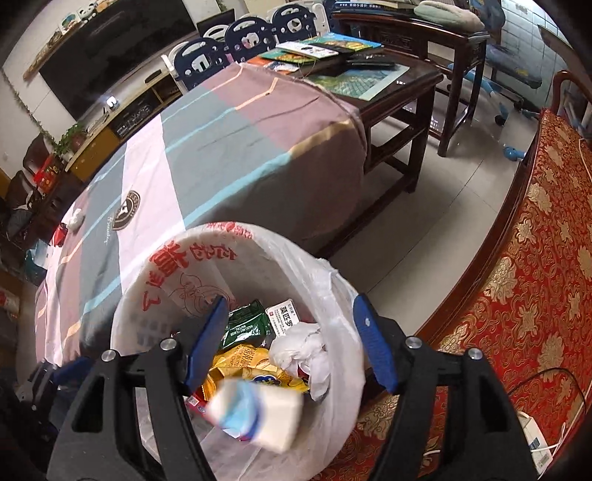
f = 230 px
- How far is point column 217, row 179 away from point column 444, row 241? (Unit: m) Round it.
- 0.66 metres
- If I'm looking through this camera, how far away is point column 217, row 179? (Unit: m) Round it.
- 0.28 metres
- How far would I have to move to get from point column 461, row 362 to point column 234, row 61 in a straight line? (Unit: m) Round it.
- 1.76 metres
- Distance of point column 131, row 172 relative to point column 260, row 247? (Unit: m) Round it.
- 0.39 metres
